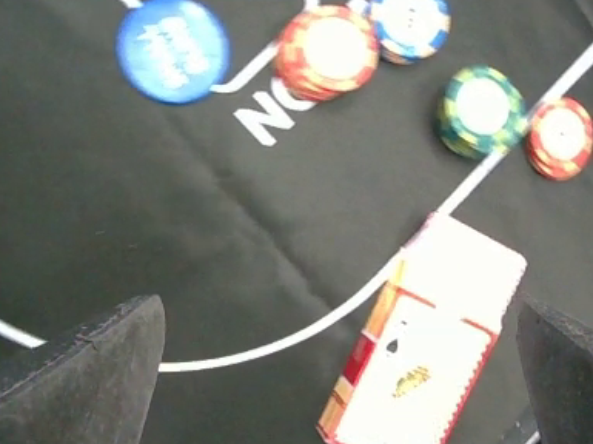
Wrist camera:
Prompt: which direction should the gripper slide sideways so it gets farther from the blue-white chip seen at (171, 43)?
Response: Right.

Prompt: If a person nudged the box seen at (432, 329) into line with the gripper, toward which side of the image would they nudge it?
Response: Left.

Prompt: In this photo, which way must the box seen at (432, 329) travel vertically to reach the blue-white chip seen at (171, 43): up or down?
Response: Up.

